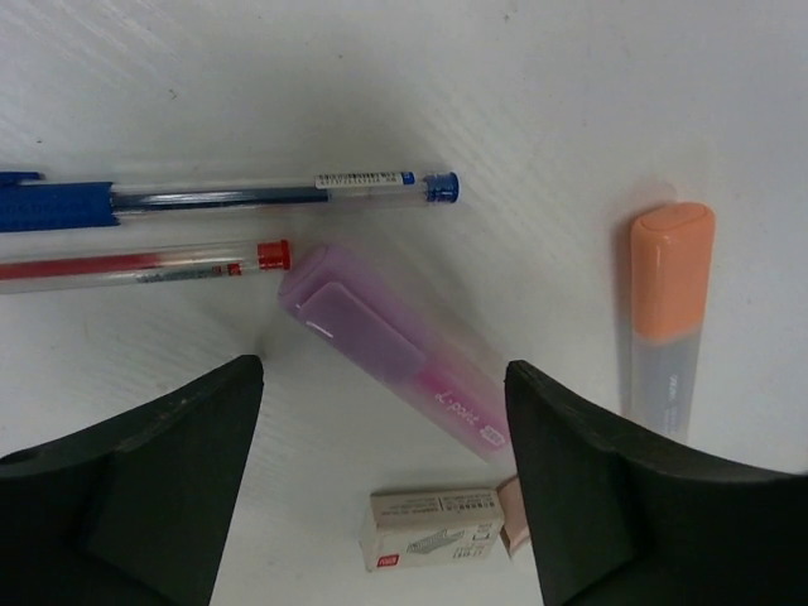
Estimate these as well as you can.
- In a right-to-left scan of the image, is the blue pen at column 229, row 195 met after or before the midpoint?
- After
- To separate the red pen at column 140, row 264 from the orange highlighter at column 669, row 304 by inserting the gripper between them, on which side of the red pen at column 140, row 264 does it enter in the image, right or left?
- Right
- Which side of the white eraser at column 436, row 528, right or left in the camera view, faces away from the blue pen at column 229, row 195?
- Right
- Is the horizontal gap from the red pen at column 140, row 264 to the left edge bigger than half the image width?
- No
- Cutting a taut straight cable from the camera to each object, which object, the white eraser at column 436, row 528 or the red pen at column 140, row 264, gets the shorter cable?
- The red pen
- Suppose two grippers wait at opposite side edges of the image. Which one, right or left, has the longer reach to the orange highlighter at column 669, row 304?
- Left
